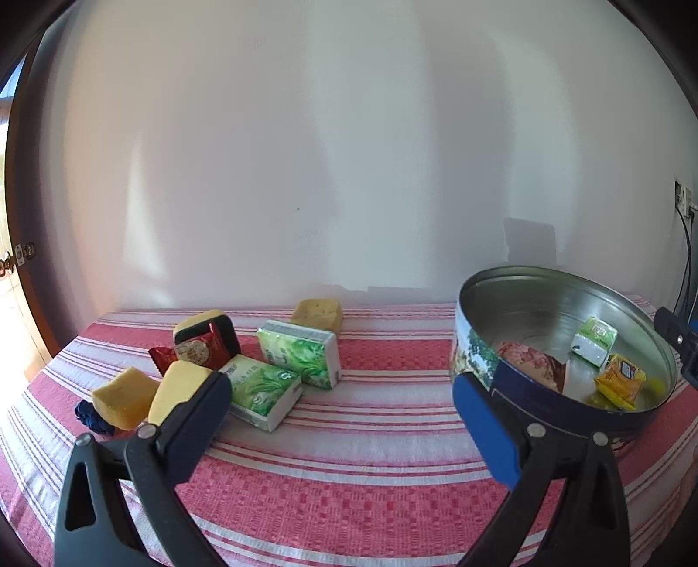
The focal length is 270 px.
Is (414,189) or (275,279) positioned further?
(275,279)

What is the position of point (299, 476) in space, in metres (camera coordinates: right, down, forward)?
(-0.030, 0.119, 0.155)

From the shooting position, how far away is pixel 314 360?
0.718 feet

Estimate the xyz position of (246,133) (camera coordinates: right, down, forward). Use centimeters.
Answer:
(-12.7, -22.7, 28.6)

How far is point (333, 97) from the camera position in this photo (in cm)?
25.9

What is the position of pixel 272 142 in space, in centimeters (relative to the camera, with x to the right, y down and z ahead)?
(-9.0, -20.8, 29.1)

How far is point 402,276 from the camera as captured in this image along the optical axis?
35.9cm

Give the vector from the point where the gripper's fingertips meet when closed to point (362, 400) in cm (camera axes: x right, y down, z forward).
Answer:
(1.8, 4.9, 9.0)

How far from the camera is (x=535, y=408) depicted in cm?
12.3

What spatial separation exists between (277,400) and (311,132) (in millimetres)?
302

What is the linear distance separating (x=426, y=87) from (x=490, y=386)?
0.34 metres

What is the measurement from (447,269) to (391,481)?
0.28m

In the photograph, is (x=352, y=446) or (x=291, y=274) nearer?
(x=352, y=446)

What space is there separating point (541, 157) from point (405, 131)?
0.671 ft

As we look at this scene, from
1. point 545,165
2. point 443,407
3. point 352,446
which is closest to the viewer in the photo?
point 352,446

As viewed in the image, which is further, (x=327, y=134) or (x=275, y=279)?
(x=275, y=279)

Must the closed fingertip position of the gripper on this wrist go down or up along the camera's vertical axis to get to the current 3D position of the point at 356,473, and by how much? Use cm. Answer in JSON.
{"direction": "down", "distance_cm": 8.1}

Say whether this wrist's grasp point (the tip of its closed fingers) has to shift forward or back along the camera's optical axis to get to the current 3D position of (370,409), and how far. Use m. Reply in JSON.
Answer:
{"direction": "forward", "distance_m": 0.079}

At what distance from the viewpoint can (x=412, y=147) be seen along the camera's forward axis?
28.0 cm

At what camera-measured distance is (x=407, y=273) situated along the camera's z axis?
356mm

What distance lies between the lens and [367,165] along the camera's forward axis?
0.30 meters

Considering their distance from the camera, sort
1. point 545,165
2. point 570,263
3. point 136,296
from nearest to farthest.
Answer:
point 545,165
point 570,263
point 136,296

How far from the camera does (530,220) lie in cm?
30.1

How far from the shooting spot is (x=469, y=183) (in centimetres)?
29.2

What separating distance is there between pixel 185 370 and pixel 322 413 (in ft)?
0.39

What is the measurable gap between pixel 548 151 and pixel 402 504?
0.45 metres

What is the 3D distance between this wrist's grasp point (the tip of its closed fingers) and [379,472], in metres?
0.09
